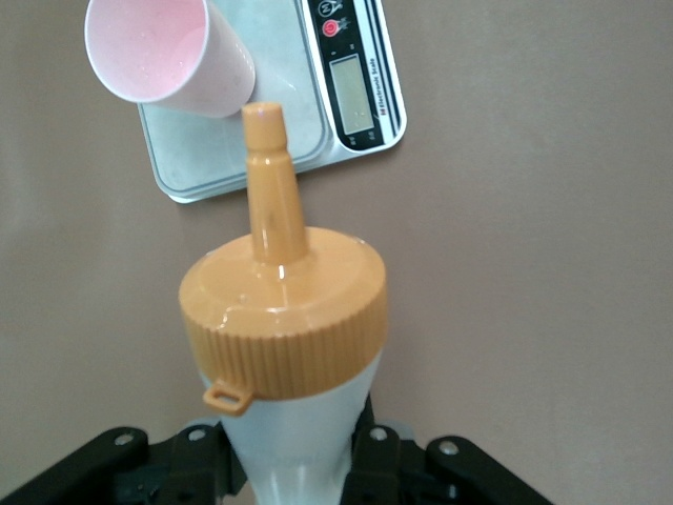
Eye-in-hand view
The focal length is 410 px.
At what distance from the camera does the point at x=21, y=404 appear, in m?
0.425 m.
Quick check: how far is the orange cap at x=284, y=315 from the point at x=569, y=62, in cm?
30.6 cm.
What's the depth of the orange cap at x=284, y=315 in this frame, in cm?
7.3 cm.
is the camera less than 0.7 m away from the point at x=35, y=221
Yes.
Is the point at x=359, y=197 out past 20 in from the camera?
No.
